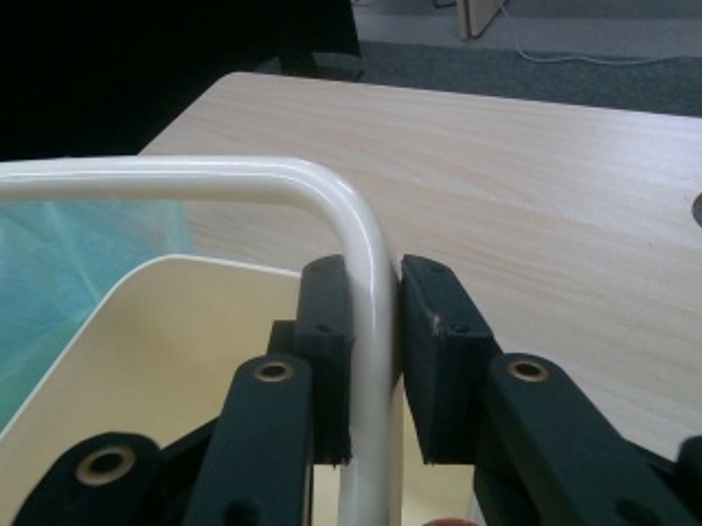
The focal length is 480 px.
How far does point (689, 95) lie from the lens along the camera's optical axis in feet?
4.142

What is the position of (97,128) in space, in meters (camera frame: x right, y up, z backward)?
(-0.618, 0.329, -1.129)

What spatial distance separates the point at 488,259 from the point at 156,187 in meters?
0.249

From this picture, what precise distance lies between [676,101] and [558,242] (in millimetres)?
1240

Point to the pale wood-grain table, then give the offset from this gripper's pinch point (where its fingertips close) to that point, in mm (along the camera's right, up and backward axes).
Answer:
(567, 207), offset (146, 45, -223)

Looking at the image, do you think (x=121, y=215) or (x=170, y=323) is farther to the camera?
(x=121, y=215)

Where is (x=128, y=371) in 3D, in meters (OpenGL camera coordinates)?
(-0.098, -0.048, -0.204)

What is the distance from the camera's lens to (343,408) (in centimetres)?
7.6

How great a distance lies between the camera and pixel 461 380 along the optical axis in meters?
0.075

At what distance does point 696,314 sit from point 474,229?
5.41 inches

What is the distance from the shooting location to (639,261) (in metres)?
0.297

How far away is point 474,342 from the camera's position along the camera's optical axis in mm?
74

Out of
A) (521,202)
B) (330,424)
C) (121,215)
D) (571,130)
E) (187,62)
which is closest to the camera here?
(330,424)

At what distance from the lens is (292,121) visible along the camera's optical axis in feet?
1.622

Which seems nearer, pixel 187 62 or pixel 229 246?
pixel 229 246

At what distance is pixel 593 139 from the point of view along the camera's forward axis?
369 mm

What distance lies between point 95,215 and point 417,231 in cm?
21.8

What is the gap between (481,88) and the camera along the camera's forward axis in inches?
58.87
